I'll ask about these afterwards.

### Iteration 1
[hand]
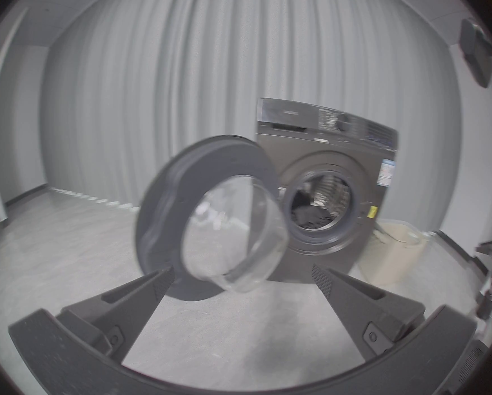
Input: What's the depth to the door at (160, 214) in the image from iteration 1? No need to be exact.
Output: 0.22 m
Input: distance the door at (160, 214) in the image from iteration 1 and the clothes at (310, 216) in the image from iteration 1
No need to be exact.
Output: 0.68 m

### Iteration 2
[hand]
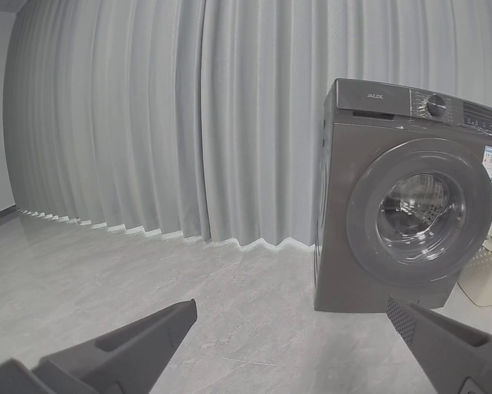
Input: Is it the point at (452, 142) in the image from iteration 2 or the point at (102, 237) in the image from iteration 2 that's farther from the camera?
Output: the point at (102, 237) in the image from iteration 2

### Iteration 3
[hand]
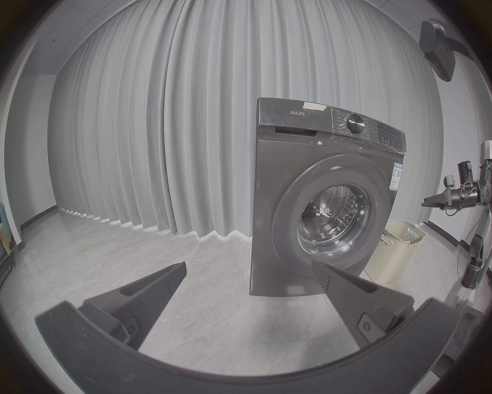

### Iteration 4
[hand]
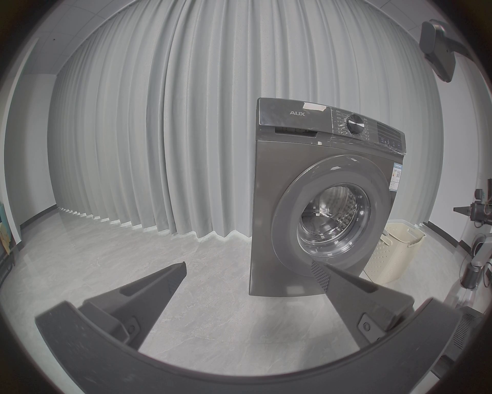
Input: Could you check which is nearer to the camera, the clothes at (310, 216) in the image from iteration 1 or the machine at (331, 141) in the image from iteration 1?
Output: the machine
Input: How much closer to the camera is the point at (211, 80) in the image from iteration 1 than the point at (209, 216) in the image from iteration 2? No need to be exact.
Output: 0.43 m
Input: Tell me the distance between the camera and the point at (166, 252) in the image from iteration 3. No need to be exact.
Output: 0.87 m
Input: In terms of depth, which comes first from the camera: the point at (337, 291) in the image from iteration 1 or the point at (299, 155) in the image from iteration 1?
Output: the point at (337, 291) in the image from iteration 1
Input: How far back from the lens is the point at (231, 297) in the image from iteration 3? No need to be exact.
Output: 0.59 m
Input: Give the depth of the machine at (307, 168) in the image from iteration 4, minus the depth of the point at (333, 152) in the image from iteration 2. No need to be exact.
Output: -0.16 m
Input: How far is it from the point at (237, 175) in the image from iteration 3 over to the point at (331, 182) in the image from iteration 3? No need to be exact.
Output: 0.66 m
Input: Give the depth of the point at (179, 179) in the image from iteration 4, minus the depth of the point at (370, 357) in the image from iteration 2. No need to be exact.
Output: 0.46 m
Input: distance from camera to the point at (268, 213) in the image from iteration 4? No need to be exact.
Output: 0.42 m
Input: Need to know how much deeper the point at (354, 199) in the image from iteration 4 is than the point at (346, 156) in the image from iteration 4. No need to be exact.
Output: 0.10 m
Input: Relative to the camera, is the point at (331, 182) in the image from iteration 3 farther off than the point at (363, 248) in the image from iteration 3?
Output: no
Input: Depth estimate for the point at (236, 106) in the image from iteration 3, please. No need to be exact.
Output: 0.78 m
